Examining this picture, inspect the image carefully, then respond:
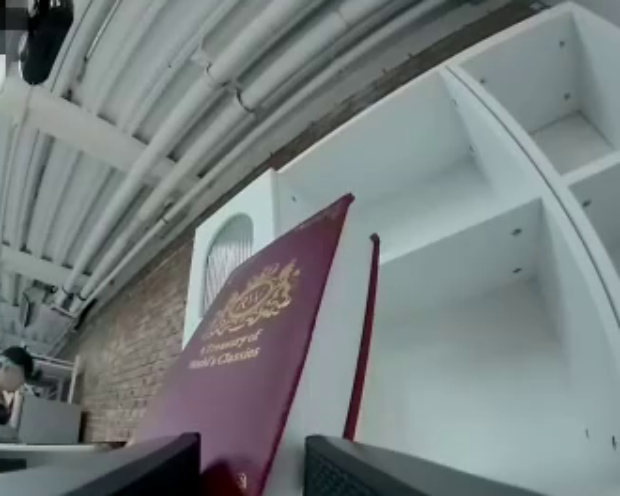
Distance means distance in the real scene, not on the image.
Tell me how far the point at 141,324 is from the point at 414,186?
164.5 cm

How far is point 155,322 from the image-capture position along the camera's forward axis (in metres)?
1.400

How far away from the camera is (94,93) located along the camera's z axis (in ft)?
3.962

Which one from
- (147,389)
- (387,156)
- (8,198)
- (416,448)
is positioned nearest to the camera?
(416,448)

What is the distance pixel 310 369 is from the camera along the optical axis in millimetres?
101

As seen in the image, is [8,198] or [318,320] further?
[8,198]

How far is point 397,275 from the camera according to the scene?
0.417m

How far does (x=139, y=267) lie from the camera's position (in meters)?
1.905

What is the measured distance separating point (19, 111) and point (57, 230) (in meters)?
1.359

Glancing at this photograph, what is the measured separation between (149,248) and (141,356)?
750 millimetres

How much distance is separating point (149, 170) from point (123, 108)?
1.621 ft

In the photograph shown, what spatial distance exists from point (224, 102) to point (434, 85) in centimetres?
109.1

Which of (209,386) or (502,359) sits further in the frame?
(502,359)

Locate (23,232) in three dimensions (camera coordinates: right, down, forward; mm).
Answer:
(-2545, -277, 1823)

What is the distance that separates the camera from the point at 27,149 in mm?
1288

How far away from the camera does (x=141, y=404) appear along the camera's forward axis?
114.2 centimetres

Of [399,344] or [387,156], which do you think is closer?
[399,344]

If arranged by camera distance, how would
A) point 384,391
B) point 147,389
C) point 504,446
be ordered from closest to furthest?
point 504,446 → point 384,391 → point 147,389

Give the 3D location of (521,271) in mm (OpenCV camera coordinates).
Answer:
(356, 26, 438)

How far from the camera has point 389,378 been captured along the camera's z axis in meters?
0.527

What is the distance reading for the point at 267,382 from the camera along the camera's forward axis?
9.8 centimetres

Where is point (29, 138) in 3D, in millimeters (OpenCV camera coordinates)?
(-1674, -788, 1241)

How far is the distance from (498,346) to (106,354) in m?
2.401
